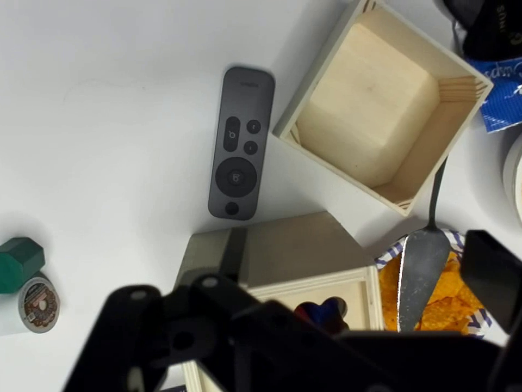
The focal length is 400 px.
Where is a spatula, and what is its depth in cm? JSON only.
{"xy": [423, 261], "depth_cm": 38.2}
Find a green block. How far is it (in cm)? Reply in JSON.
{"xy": [8, 267], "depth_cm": 33.5}
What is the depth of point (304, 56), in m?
0.364
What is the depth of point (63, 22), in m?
0.336
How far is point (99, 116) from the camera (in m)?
0.356
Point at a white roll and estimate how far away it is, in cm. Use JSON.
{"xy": [16, 313], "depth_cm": 33.8}
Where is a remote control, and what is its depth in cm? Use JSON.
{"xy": [243, 144], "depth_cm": 37.1}
